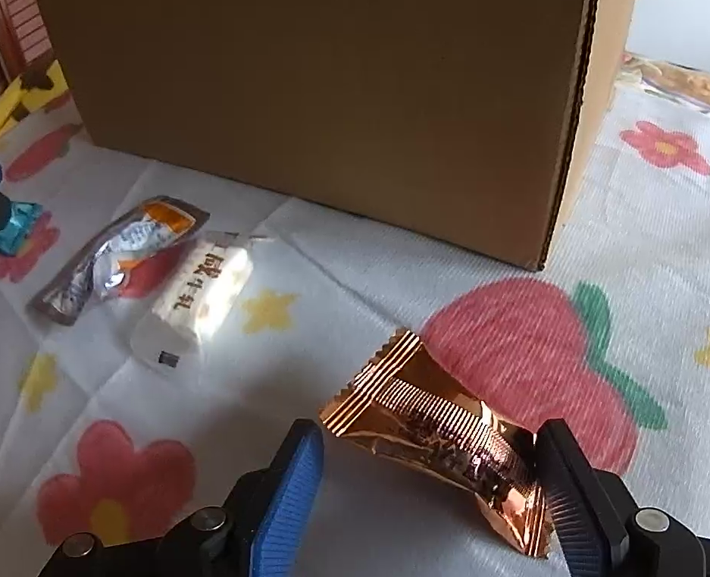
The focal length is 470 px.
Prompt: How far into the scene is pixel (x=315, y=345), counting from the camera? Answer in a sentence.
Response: From the lens, pixel (x=315, y=345) is about 15.0 cm away.

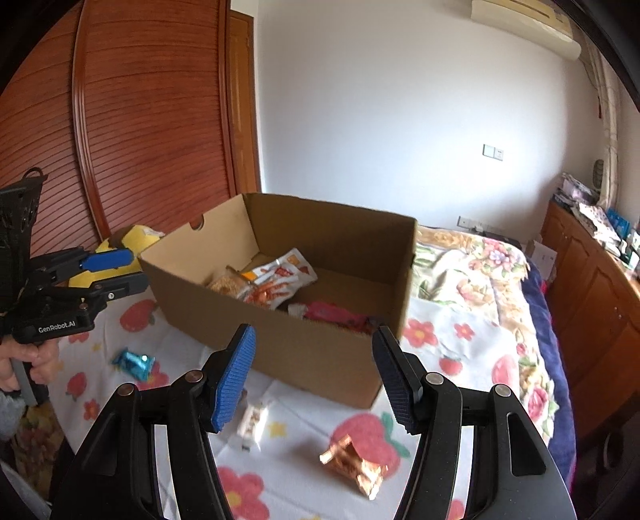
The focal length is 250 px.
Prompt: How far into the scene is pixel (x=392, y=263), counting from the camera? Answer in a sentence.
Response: From the lens, pixel (x=392, y=263) is about 37.3 cm away.

